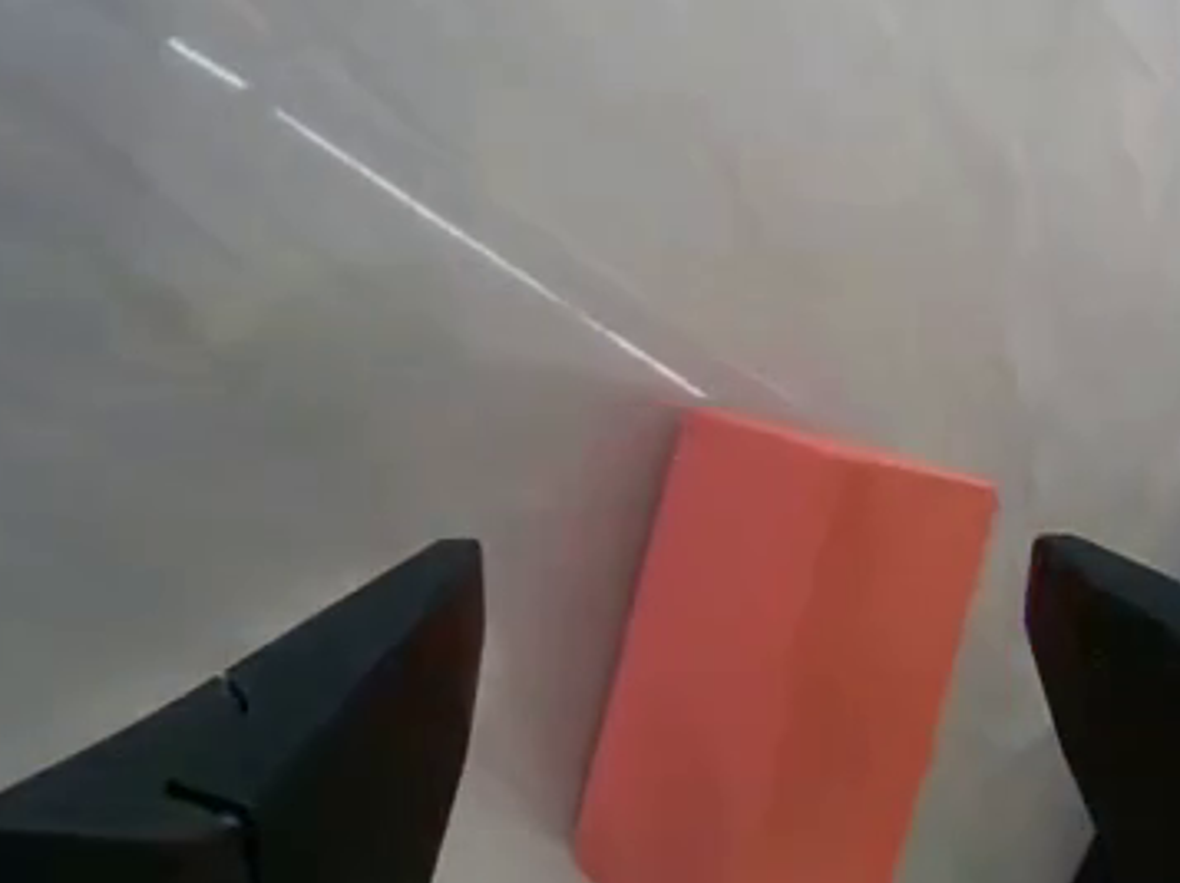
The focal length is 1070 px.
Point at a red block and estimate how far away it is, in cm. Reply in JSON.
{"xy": [814, 540], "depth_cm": 11.9}
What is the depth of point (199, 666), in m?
0.113
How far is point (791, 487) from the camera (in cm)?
12.3
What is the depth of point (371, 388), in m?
0.117
